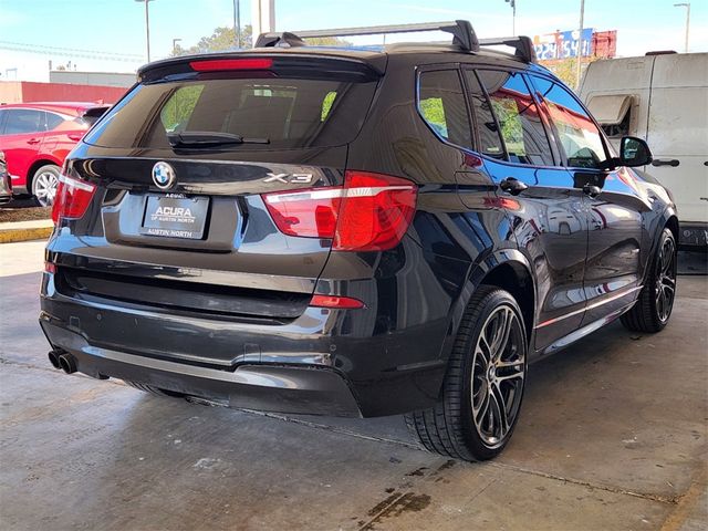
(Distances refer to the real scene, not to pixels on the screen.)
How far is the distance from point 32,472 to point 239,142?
1590 mm

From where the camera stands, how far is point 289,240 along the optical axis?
2699 millimetres

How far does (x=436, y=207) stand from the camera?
116 inches

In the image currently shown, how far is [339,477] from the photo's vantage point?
10.5 feet

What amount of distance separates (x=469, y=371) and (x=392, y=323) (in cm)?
55

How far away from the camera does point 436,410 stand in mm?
3168

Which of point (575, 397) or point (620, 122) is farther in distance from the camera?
point (620, 122)

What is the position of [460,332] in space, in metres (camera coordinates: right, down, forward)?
(0.41, 0.26, 3.11)

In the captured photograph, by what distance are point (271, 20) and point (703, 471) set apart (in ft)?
26.0

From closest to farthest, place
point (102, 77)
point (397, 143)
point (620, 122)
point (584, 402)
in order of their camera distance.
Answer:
point (397, 143) → point (584, 402) → point (620, 122) → point (102, 77)

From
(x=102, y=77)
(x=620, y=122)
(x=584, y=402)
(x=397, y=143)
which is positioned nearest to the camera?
(x=397, y=143)

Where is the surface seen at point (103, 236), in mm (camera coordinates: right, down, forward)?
(-942, -110, 3047)

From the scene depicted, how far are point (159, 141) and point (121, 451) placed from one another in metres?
1.35

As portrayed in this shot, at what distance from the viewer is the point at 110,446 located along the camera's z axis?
3521 mm

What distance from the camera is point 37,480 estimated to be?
3186 millimetres

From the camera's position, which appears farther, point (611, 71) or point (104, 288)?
point (611, 71)

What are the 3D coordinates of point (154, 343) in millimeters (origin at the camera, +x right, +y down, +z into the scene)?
(-710, 277, 2879)

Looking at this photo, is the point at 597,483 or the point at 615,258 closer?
the point at 597,483

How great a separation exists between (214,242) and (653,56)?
22.1 ft

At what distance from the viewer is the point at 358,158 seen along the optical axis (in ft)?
9.06

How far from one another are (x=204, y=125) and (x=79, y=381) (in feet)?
6.24

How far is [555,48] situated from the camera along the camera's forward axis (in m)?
76.1

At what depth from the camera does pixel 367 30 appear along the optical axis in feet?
13.3
